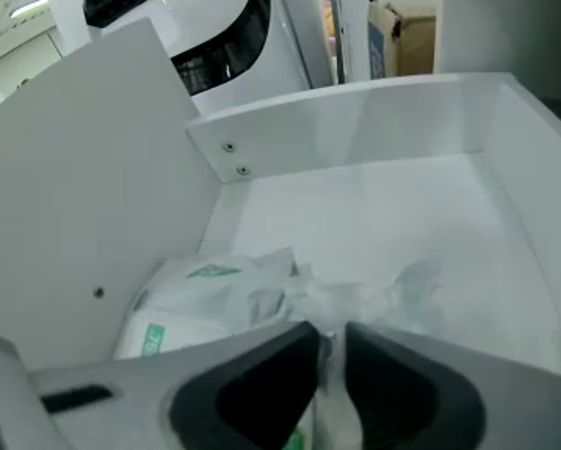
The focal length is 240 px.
Operator: I want to know how far the drawer at (362, 135) is from point (390, 105).
Robot: approx 1.5 in
Operator: Compute the depth of the drawer at (362, 135) in camera coordinates.
Robot: I'd estimate 7.7 in.
Operator: I need to know which is nearer the camera, point (196, 254) or point (521, 248).
Robot: Point (521, 248).
Operator: Range to point (390, 105)?
Robot: Looks like 6.5 in.
